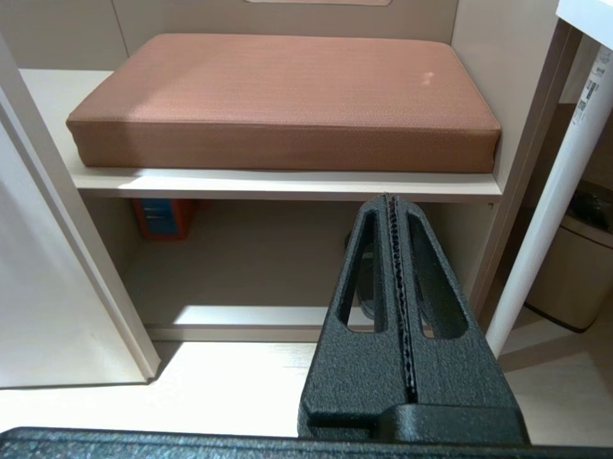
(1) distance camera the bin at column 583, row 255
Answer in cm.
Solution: approx. 77.0cm
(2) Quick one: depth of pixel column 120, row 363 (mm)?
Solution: approx. 806mm
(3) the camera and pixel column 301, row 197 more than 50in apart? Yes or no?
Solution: no
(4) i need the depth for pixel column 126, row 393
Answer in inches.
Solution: approx. 33.2in
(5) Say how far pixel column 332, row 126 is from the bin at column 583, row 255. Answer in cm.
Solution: approx. 57.0cm
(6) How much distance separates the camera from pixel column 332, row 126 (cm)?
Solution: approx. 62.7cm
